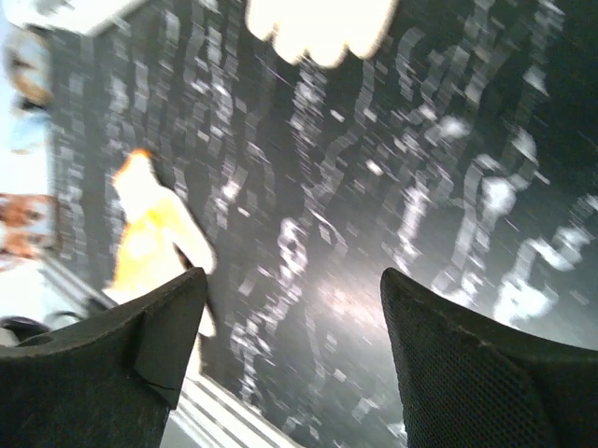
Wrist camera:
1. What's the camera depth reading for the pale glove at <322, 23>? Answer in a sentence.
It's roughly 26.2 centimeters from the lens.
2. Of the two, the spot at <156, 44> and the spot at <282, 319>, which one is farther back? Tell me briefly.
The spot at <156, 44>, I'd say.
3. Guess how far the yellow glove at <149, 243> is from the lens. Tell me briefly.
40.5 centimeters from the camera.
